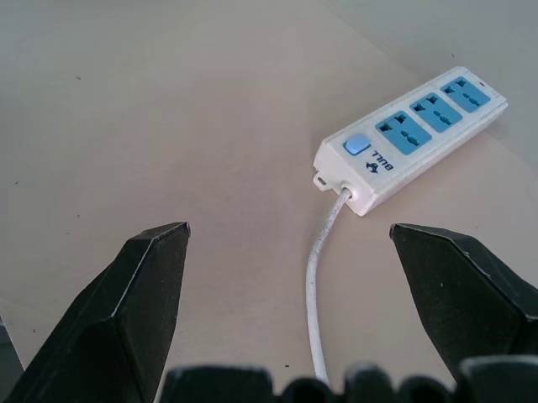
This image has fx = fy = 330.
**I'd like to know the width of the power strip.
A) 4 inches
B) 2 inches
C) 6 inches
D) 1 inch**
B) 2 inches

